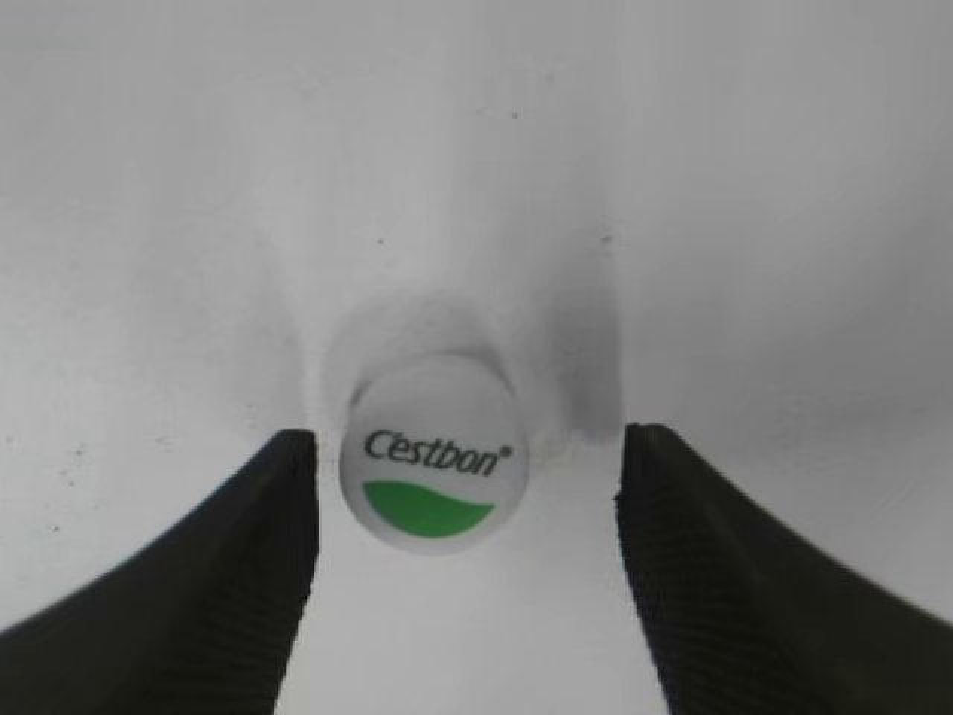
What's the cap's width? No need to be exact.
Around 0.03 m
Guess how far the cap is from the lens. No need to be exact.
Around 0.11 m
